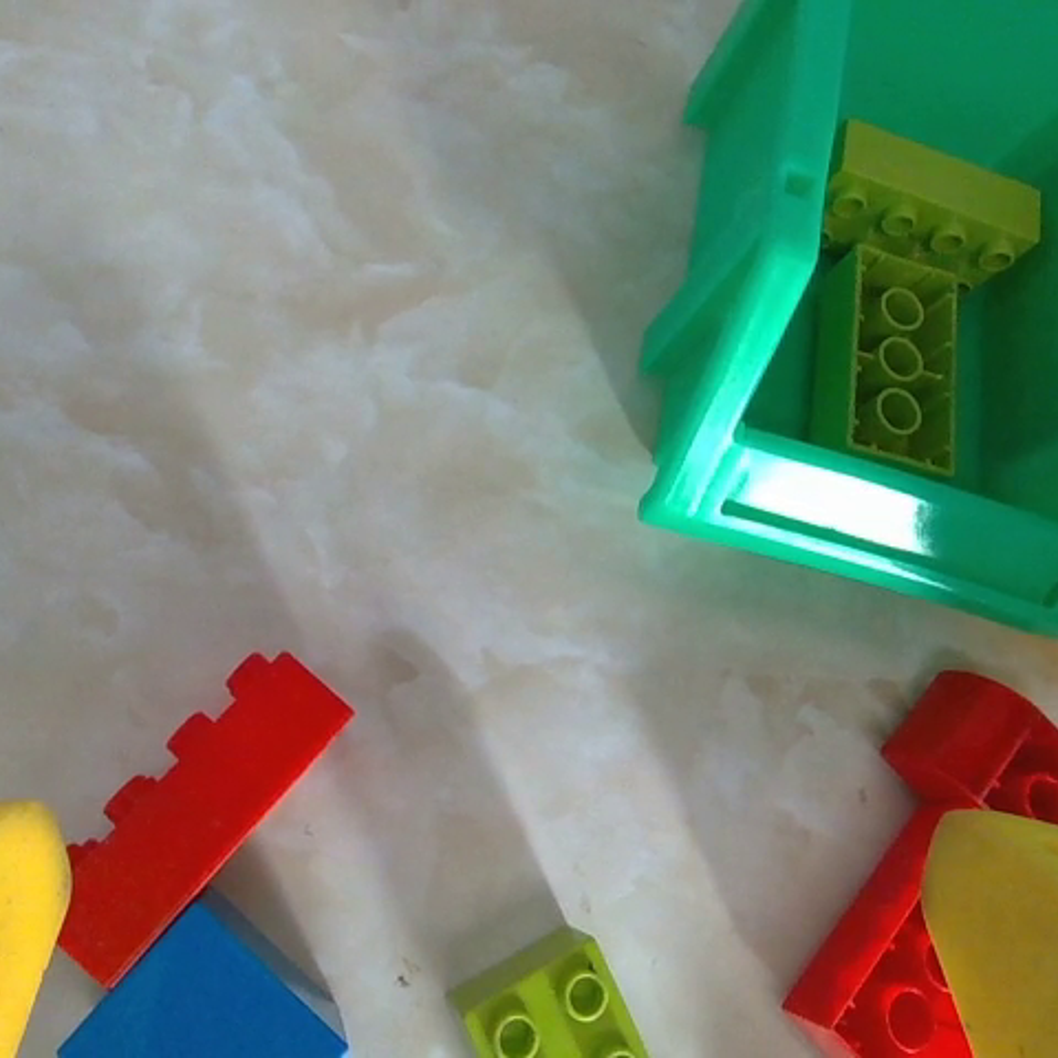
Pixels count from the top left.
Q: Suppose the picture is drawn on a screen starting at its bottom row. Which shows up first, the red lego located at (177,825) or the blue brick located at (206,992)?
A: The blue brick
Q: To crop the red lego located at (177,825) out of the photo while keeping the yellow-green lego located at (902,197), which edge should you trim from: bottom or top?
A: Bottom
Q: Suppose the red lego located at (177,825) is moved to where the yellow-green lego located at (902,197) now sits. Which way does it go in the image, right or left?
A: Right
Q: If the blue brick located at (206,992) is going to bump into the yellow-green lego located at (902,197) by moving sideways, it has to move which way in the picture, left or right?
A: Right
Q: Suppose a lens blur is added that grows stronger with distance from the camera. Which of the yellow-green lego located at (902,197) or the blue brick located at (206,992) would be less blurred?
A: The blue brick
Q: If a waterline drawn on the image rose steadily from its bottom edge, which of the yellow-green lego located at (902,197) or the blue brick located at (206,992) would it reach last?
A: The yellow-green lego
